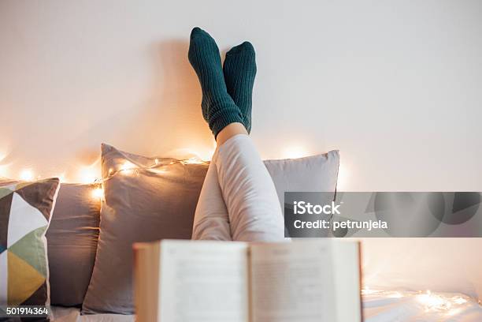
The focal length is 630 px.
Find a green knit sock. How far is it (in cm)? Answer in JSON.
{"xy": [212, 82], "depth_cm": 154.8}
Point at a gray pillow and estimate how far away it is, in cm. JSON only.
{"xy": [167, 211], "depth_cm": 141.1}
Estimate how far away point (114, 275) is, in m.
1.370
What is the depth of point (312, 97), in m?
1.643
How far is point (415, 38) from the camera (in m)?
1.648
